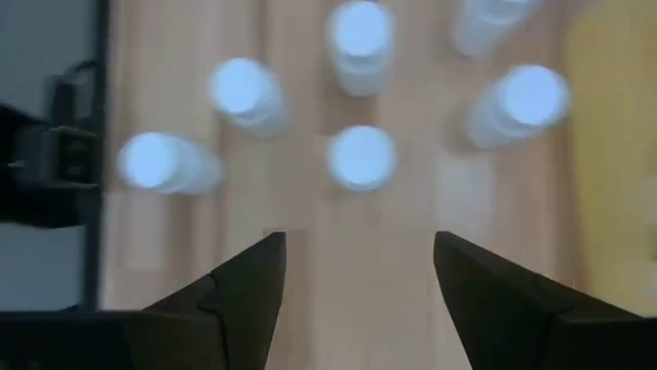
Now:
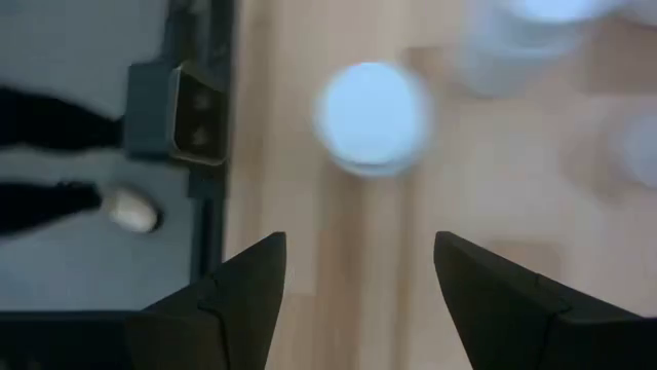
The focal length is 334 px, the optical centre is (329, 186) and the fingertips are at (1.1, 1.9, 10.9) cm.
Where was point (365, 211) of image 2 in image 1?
[192, 216]
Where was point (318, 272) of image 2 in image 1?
[159, 255]
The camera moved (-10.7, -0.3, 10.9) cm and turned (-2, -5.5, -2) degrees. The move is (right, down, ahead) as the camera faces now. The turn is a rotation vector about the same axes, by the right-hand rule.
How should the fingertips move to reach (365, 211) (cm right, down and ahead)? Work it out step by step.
Match in image 1: (192, 216)
Lens distortion: small
With the camera's turn undone = (192, 216) rotated by (2, 5.5, 2) degrees = (228, 199)
Parallax in x = 228 − 365 = -137 px
Pixels from centre = 228 − 329 = -101 px
Depth = (focal length × move right − pixels from centre × move ahead) / parallax = (334 × (-10.7) − (-101) × 10.9) / (-137) = (-3573.8 − (-1100.9)) / (-137) = -2472.9 / (-137) = 18.1 cm
Right of the camera = (x − centre x) × depth / focal length = (365 − 329) × 18.1 / 334 = 2.0 cm
Down from the camera = (y − centre y) × depth / focal length = (211 − 186) × 18.1 / 334 = 1.4 cm
Offset = (right, down, depth) − fingertips = (2.0, 1.4, 18.1) − (1.1, 1.9, 10.9) = (0.9, -0.5, 7.2) cm
Between the fingers? no
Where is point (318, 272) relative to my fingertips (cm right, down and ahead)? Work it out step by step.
Match in image 1: (159, 255)
Lens distortion: small
With the camera's turn undone = (159, 255) rotated by (2, 5.5, 2) degrees = (197, 235)
Parallax in x = 197 − 318 = -121 px
Pixels from centre = 197 − 329 = -132 px
Depth = (focal length × move right − pixels from centre × move ahead) / parallax = (334 × (-10.7) − (-132) × 10.9) / (-121) = (-3573.8 − (-1438.8)) / (-121) = -2135 / (-121) = 17.6 cm
Right of the camera = (x − centre x) × depth / focal length = (318 − 329) × 17.6 / 334 = -0.6 cm
Down from the camera = (y − centre y) × depth / focal length = (272 − 186) × 17.6 / 334 = 4.5 cm
Offset = (right, down, depth) − fingertips = (-0.6, 4.5, 17.6) − (1.1, 1.9, 10.9) = (-1.7, 2.6, 6.7) cm
Between the fingers? no
